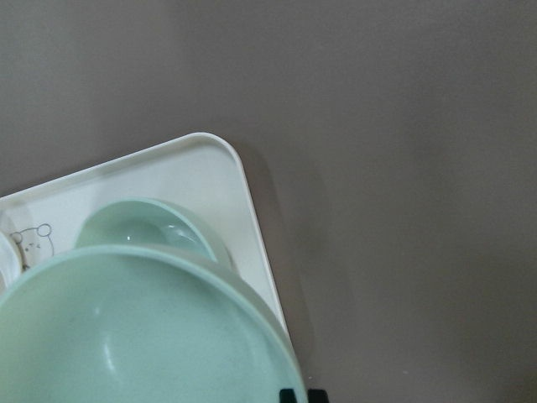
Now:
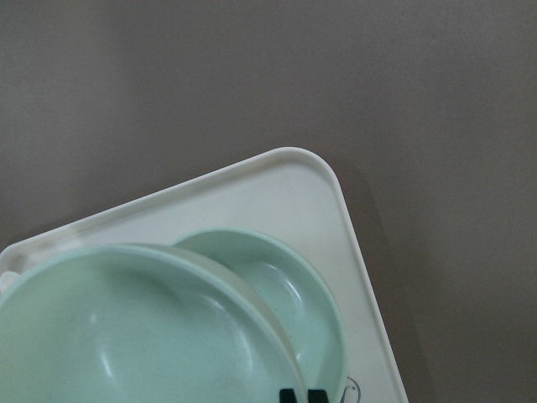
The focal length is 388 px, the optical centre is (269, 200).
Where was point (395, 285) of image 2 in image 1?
[286, 250]
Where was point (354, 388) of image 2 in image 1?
hidden
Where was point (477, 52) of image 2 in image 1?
[354, 58]
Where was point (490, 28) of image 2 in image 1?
[366, 38]
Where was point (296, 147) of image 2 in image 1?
[210, 133]
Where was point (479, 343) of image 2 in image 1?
[347, 300]
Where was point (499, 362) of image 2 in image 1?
[361, 315]
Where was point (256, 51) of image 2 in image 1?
[180, 46]
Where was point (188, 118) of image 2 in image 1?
[127, 102]
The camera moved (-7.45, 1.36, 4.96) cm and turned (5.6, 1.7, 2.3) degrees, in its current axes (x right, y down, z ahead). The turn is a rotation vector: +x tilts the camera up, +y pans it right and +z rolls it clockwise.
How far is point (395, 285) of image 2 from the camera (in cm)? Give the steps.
Match in image 1: (286, 250)
Lens distortion: small
Without the rotation = (286, 250) rotated by (-5.6, -1.7, -2.3) degrees = (277, 289)
Shift in x = 277 - 395 = -118 px
Pixels from centre = 277 - 269 = 8 px
Depth = (focal length · move right - pixels from centre · move ahead) / shift = (388 · (-7.45) - 8 · 4.96) / (-118) = (-2890.6 - 39.68) / (-118) = -2930.28 / (-118) = 24.8 cm
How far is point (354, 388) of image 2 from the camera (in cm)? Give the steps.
Match in image 1: hidden, so can't triangulate
Estimated depth ≈ 25.8 cm
